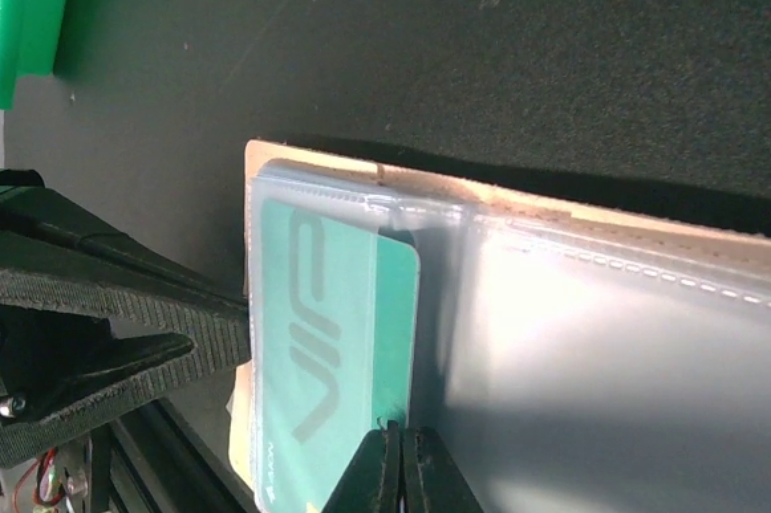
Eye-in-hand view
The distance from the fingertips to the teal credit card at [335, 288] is 3.7 centimeters.
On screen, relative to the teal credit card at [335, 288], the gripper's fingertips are lower.
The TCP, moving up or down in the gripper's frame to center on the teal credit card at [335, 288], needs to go 2.0 centimeters up.
